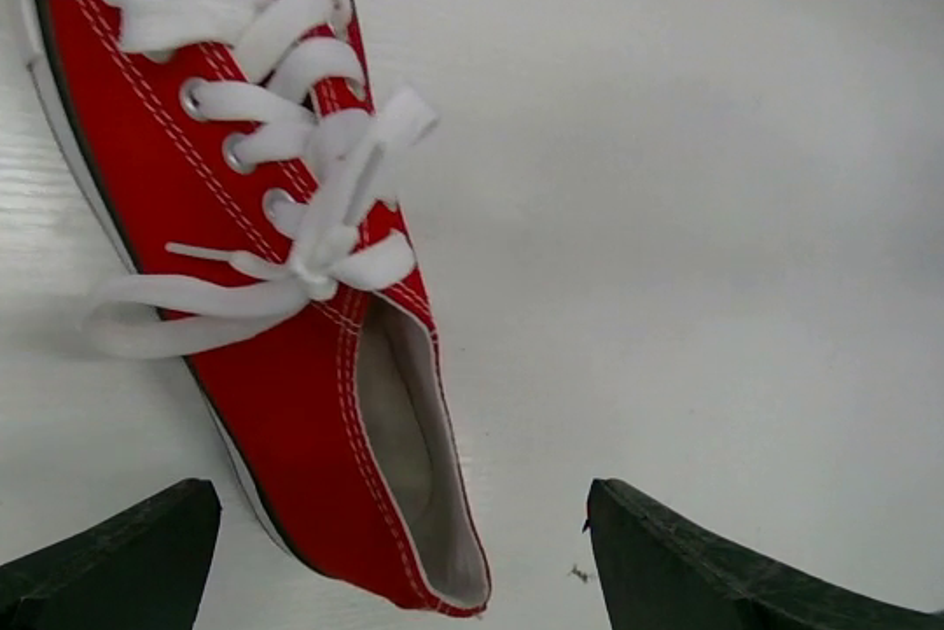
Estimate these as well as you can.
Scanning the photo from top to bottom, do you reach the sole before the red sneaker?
yes
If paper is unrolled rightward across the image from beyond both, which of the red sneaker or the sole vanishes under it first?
the sole
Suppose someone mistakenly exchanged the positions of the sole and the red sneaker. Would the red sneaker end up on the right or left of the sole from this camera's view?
left
